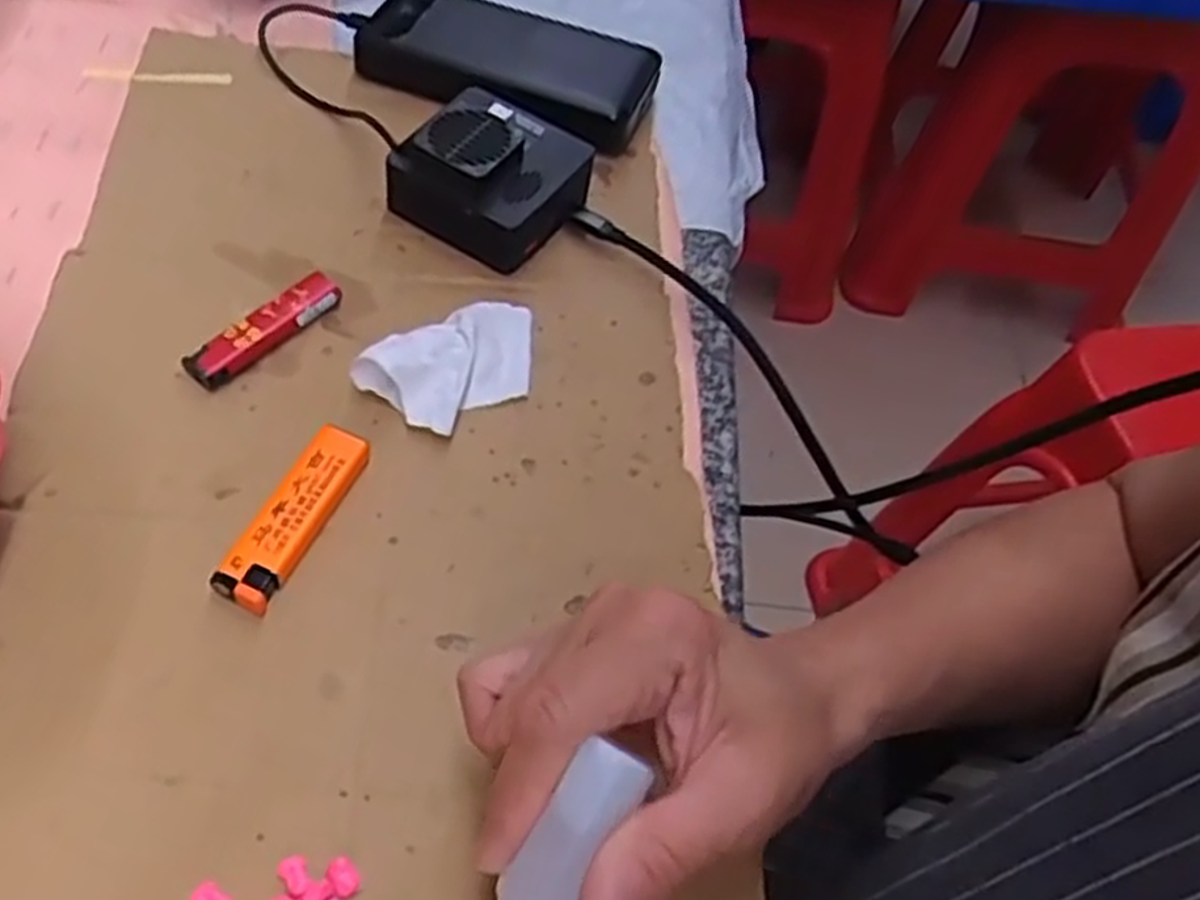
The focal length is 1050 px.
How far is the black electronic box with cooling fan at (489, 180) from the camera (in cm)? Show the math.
Endpoints: (411, 134), (566, 221)
True size ≈ 8.4 cm
Size in the image = √((566 - 411)² + (221 - 134)²) = 178 px
Distance from the camera = focal length × true size / size in the image = 1050 × 8.4 / 178 = 49.6 cm
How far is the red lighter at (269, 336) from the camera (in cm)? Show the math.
Endpoints: (192, 378), (335, 283)
True size ≈ 7.5 cm
Size in the image = √((335 - 192)² + (378 - 283)²) = 172 px
Distance from the camera = focal length × true size / size in the image = 1050 × 7.5 / 172 = 45.8 cm
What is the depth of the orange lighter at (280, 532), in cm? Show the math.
Endpoints: (350, 432), (232, 601)
True size ≈ 7.9 cm
Size in the image = √((350 - 232)² + (601 - 432)²) = 206 px
Distance from the camera = focal length × true size / size in the image = 1050 × 7.9 / 206 = 40.3 cm
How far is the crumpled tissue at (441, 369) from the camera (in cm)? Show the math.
Endpoints: (353, 384), (532, 316)
True size ≈ 8.2 cm
Size in the image = √((532 - 353)² + (384 - 316)²) = 191 px
Distance from the camera = focal length × true size / size in the image = 1050 × 8.2 / 191 = 45.1 cm
